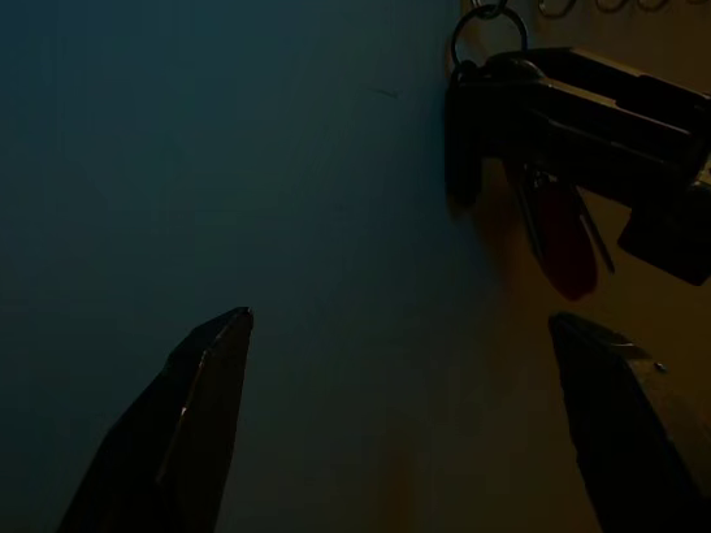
what is distance between the red fob located at <563, 233> and the spot at <280, 117> -> 0.110m
What is the depth value of the red fob located at <563, 233>? -> 0.192m
What's the depth of the spot at <280, 117> in this frame? -> 0.168m
Estimate, in the real 3D scene, the distance from the spot at <702, 468> to the spot at <400, 212>. -> 0.143m
The spot at <702, 468> further away than the spot at <400, 212>? -> no
Seen from the camera, which is farther off, the spot at <299, 69> or the spot at <387, 427>? -> the spot at <387, 427>
What's the camera depth reading for the spot at <404, 96>? -> 0.190m
How far does the camera sit from the spot at <692, 186>? -> 0.142m
